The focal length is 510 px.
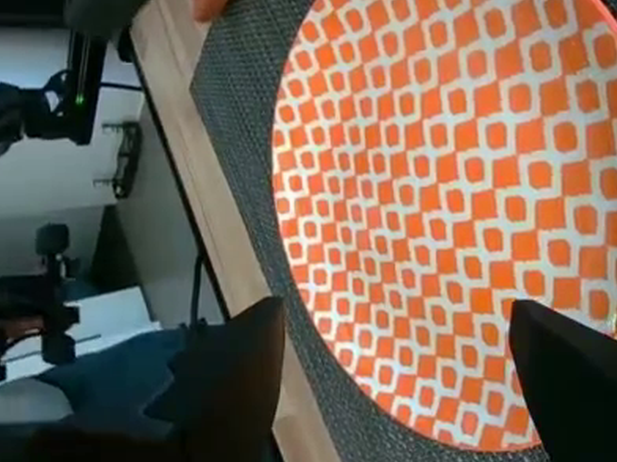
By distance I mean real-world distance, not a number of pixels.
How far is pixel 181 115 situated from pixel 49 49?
2709 millimetres

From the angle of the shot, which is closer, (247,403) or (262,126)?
(247,403)

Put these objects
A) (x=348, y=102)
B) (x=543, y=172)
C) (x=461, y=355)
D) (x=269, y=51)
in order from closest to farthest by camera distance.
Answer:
(x=543, y=172) < (x=461, y=355) < (x=348, y=102) < (x=269, y=51)

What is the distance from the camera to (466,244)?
0.206m

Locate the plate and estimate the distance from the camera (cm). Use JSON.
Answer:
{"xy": [480, 170], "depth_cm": 19.4}

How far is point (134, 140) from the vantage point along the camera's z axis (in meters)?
3.050

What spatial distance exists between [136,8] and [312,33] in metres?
0.079

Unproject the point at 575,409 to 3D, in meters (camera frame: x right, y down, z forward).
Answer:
(0.042, 0.028, 0.076)

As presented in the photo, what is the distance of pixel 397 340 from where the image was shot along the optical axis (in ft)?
0.823

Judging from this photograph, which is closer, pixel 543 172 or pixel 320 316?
pixel 543 172

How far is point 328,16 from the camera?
0.237 m

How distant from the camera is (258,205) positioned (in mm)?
374

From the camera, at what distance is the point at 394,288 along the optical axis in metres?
0.248

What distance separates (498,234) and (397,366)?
0.304ft

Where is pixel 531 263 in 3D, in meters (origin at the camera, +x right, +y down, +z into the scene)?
(0.082, 0.012, 0.181)

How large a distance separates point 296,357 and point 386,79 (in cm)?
21.5

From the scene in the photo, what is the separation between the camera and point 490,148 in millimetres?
188

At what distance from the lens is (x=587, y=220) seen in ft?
0.521
